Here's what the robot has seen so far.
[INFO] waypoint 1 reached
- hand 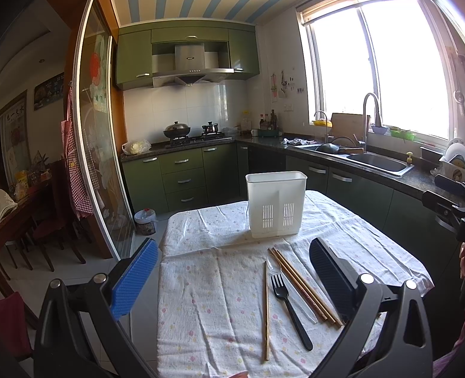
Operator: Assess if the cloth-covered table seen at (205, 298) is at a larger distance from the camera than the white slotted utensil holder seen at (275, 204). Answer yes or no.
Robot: No.
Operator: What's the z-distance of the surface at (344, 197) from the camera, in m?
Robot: Approx. 0.827 meters.
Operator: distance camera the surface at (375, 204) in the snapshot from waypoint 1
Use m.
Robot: Approx. 0.643 meters.
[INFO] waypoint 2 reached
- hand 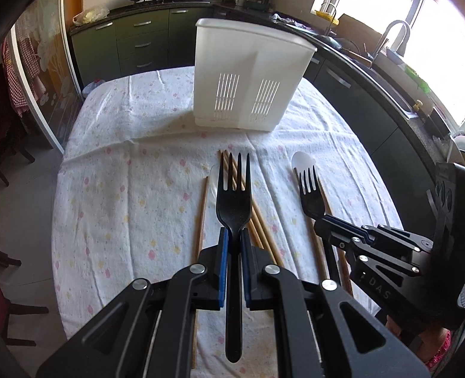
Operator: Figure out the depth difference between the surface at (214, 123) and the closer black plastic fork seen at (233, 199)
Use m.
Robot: Approx. 0.136 meters.
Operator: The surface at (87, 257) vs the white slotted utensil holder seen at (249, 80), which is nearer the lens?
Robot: The surface at (87, 257).
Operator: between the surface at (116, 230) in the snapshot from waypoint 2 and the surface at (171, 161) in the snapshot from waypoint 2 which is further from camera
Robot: The surface at (171, 161) in the snapshot from waypoint 2.
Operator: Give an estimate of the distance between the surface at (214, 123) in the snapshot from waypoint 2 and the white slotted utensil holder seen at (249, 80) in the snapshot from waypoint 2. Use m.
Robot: Approx. 0.092 meters.
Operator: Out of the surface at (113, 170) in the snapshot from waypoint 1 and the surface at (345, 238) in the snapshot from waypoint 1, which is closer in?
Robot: The surface at (345, 238) in the snapshot from waypoint 1.
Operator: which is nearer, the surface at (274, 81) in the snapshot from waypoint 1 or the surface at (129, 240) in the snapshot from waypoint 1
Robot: The surface at (129, 240) in the snapshot from waypoint 1.
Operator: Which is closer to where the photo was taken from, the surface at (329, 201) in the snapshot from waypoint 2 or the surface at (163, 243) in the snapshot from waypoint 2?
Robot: The surface at (163, 243) in the snapshot from waypoint 2.
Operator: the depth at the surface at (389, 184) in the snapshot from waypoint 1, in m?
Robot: Approx. 0.558 meters.
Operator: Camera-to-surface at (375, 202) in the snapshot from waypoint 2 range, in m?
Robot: Approx. 0.263 meters.
